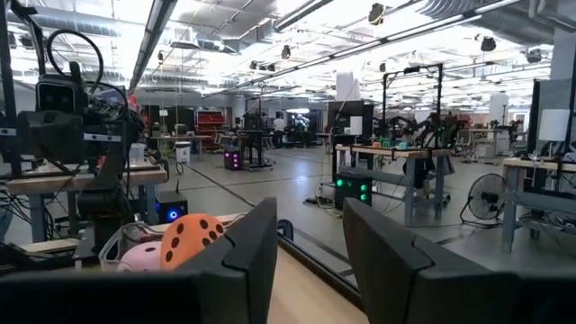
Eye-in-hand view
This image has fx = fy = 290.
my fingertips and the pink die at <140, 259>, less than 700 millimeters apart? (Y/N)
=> Y
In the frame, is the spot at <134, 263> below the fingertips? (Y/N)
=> Y
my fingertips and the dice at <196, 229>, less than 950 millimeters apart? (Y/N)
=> Y
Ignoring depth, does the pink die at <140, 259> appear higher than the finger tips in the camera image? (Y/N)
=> N
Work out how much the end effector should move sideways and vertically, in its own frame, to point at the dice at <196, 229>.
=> 152 millimeters left / 204 millimeters down
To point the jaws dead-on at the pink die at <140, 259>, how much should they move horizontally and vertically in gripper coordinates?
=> 238 millimeters left / 247 millimeters down
